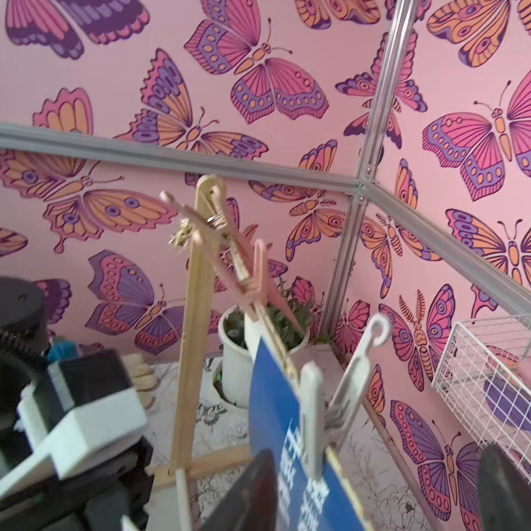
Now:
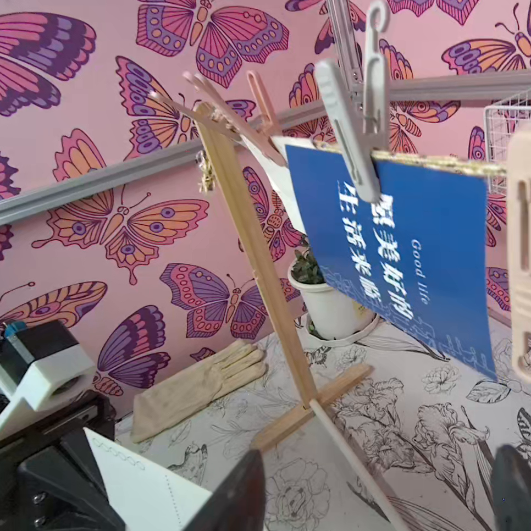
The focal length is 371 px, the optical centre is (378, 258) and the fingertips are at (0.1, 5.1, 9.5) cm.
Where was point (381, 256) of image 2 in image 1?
[301, 513]
